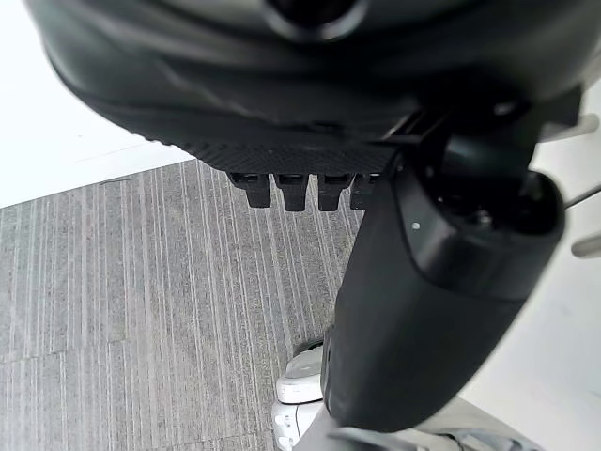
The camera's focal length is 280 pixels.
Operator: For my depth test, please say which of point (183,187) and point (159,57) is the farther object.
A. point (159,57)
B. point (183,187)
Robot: B. point (183,187)
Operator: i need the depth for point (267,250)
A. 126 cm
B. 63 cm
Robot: B. 63 cm
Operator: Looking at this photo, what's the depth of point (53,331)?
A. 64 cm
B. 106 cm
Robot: A. 64 cm
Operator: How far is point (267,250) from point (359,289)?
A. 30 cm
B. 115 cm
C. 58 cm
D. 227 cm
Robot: C. 58 cm
